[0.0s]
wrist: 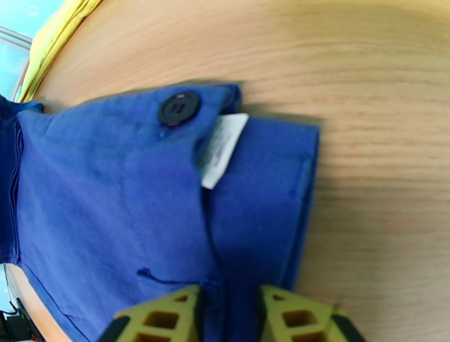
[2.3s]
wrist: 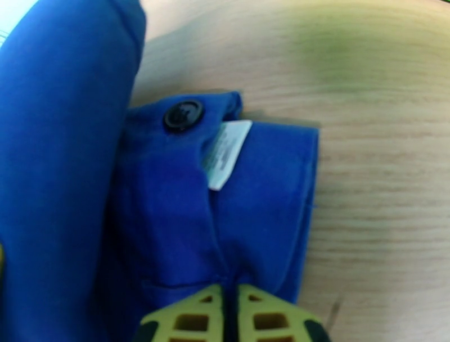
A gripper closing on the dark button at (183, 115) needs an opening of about 2.0 cm.
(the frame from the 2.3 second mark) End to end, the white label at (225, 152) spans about 3.3 cm.
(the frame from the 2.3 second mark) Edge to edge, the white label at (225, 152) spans 1.3 cm.
